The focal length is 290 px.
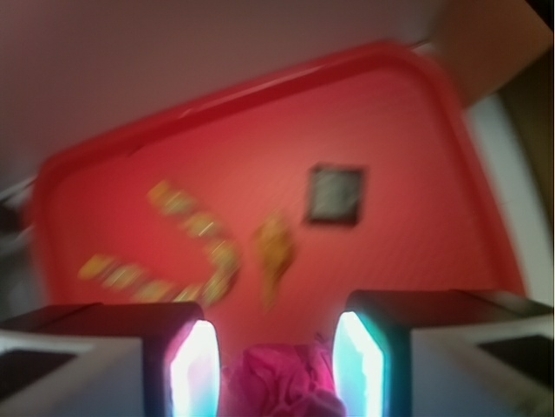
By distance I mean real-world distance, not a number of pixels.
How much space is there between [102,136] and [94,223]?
0.269 feet

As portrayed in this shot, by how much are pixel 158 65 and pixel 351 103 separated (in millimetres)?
162

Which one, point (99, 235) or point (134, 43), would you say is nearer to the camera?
point (134, 43)

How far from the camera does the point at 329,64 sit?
0.242 meters

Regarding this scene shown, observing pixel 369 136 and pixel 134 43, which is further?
pixel 369 136

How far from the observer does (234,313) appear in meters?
0.247

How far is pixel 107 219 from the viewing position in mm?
264

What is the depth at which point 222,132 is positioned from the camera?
258mm

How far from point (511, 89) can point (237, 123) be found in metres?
0.242

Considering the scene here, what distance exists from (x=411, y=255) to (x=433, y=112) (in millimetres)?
126

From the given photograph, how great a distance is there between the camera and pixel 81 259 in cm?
26.4

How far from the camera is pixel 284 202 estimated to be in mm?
248

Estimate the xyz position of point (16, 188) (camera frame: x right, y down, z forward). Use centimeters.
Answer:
(-25.9, -2.5, 28.0)

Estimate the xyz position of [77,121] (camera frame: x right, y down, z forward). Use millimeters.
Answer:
(-162, -80, 239)

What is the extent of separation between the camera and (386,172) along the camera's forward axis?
0.793ft

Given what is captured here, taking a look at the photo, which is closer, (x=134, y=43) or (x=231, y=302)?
(x=134, y=43)

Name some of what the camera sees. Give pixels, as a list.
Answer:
- red paper [277,382]

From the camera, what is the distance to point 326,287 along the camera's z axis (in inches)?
9.46
